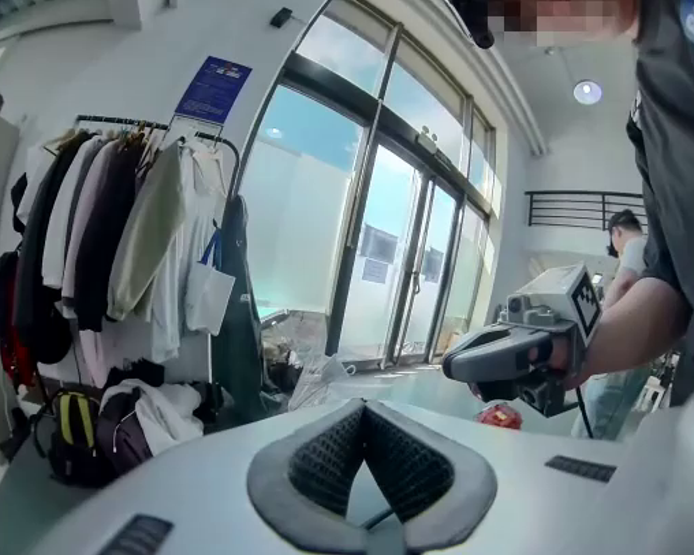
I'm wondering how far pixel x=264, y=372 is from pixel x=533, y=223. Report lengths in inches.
Approx. 198.2 in
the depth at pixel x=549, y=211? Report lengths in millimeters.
Approx. 2976 mm
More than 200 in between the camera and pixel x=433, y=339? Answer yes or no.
No
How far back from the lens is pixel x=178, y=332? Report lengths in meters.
Approx. 0.683 m
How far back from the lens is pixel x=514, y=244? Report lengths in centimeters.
Approx. 313.1 cm
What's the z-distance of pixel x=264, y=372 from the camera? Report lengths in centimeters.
Approx. 107.4 cm
